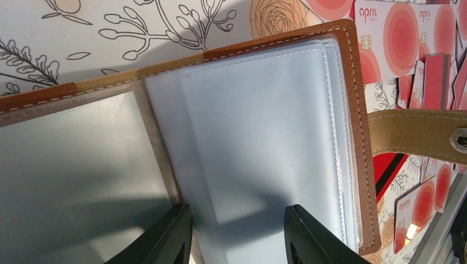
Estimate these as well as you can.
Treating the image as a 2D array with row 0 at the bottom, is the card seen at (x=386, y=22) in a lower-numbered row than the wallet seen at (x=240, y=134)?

No

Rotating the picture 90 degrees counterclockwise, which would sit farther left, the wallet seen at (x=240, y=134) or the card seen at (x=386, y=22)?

The card

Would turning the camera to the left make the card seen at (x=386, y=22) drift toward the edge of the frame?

Yes

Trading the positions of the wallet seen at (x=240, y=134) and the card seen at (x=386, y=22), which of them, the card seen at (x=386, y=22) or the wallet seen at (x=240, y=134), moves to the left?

The card

